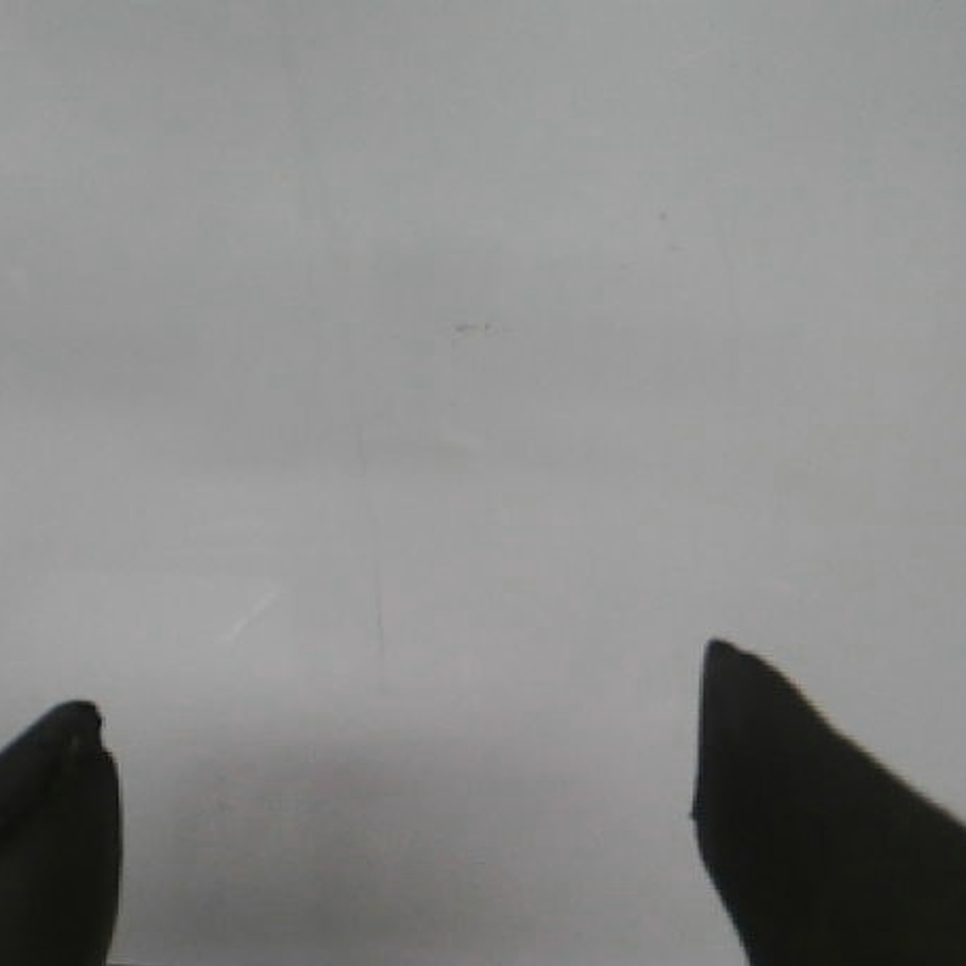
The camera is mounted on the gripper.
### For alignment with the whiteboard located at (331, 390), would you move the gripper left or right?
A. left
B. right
A.

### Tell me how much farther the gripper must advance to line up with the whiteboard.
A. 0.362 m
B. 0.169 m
B.

